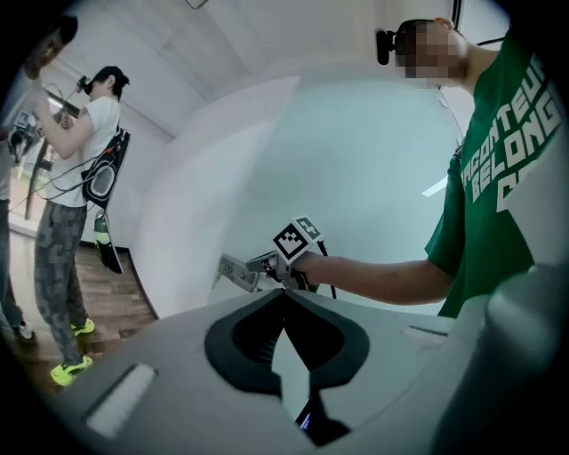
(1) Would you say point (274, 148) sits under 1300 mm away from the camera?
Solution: yep
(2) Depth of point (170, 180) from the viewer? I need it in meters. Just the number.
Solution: 1.142
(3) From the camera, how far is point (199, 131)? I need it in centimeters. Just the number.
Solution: 115.3
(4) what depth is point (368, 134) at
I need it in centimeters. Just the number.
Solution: 49.7
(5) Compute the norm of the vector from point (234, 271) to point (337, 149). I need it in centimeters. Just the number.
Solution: 65.4
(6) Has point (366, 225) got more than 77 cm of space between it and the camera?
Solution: nope
